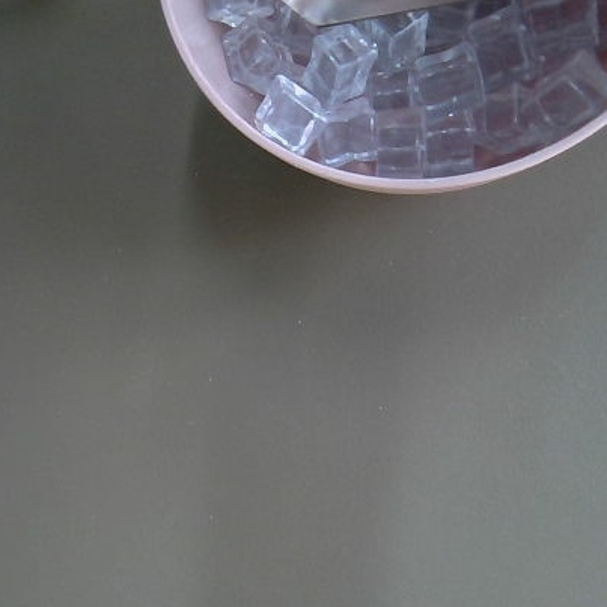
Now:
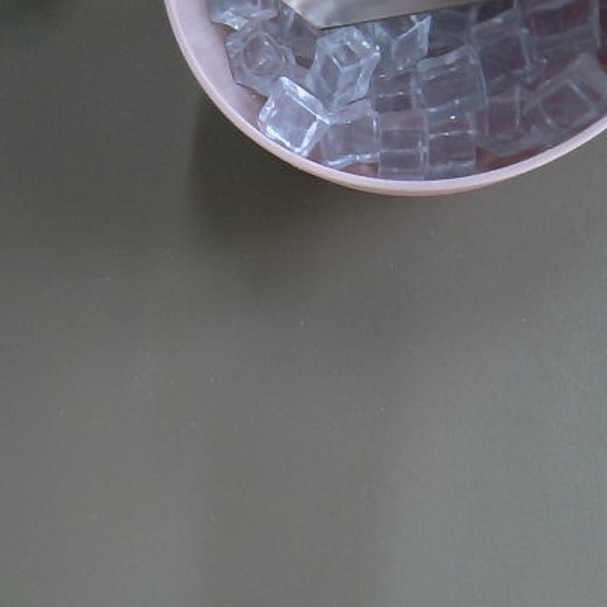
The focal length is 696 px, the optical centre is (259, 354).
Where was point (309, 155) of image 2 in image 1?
[306, 154]
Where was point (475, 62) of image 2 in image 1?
[472, 59]
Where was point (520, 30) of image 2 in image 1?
[518, 27]
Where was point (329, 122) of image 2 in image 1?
[326, 120]
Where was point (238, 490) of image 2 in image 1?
[237, 489]
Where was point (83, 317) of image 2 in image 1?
[81, 316]
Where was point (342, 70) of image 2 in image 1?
[339, 67]
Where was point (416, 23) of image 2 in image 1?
[413, 20]
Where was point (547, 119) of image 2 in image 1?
[545, 117]
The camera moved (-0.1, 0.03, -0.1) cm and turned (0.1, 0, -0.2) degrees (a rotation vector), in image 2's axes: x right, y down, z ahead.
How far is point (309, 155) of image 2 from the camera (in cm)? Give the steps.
In image 1: (306, 154)
Lens distortion: small
Without the rotation = (306, 154) rotated by (-0.1, 0, 0.2) degrees = (307, 155)
Shift in x = 307 - 309 = -2 px, too small to triangulate
Depth ≈ 28.9 cm
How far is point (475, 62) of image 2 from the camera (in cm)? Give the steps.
In image 1: (472, 59)
Lens distortion: small
Without the rotation = (472, 59) rotated by (-0.1, 0, 0.2) degrees = (473, 61)
Shift in x = 473 - 475 = -2 px, too small to triangulate
Depth ≈ 27.7 cm
